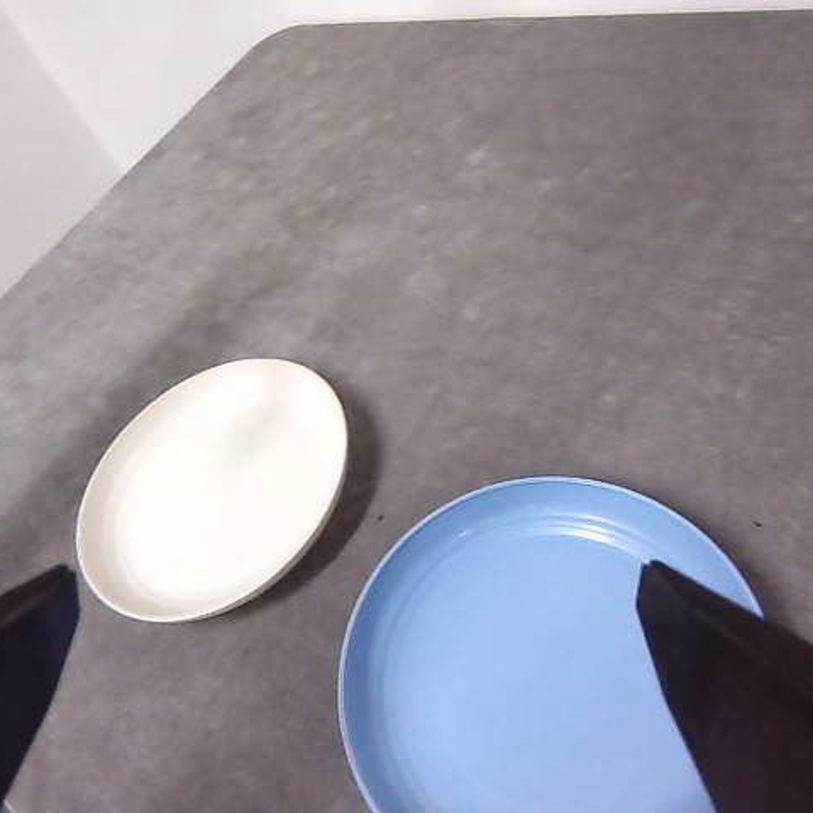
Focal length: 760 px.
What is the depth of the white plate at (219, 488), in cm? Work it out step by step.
Real size ≈ 19.6 cm
Edge pixels: (103, 602), (324, 381)
Size in the image = √((324 − 103)² + (602 − 381)²) = 313 px
Distance from the camera = focal length × real size / size in the image = 760 × 19.6 / 313 = 47.6 cm
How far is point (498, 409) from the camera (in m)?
0.481
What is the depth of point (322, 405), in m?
0.509
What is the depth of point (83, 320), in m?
0.722
